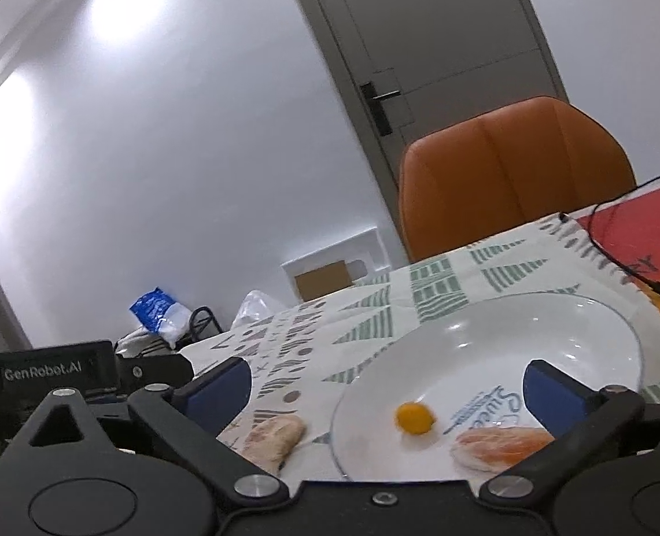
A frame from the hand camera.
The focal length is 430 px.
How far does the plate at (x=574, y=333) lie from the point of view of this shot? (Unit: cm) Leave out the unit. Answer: 26.1
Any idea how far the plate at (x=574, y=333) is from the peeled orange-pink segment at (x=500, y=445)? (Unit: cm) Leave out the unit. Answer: 10.7
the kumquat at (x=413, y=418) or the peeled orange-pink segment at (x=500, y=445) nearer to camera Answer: peeled orange-pink segment
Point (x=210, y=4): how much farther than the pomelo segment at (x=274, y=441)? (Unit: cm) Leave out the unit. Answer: 127.0
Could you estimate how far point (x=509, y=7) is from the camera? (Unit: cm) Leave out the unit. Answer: 139.5
